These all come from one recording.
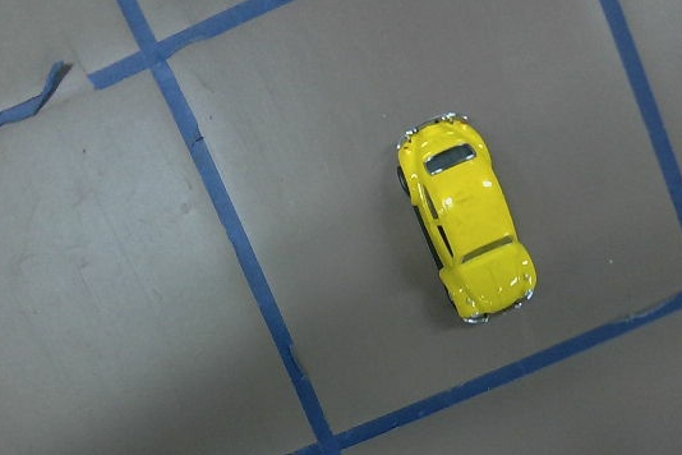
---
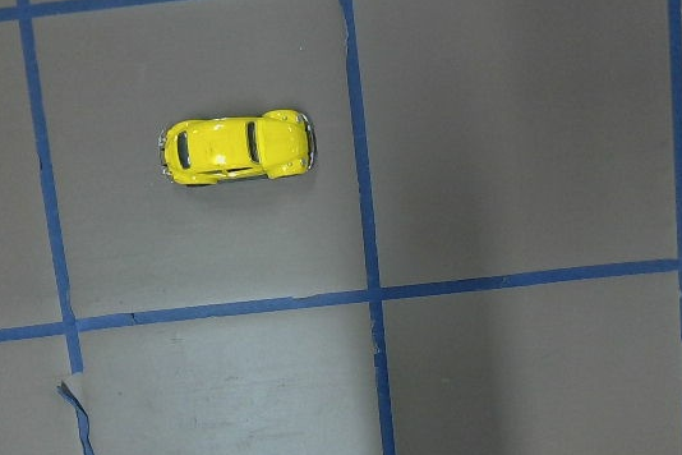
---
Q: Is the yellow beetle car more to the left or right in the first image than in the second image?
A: Right
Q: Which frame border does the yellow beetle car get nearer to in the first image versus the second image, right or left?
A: Right
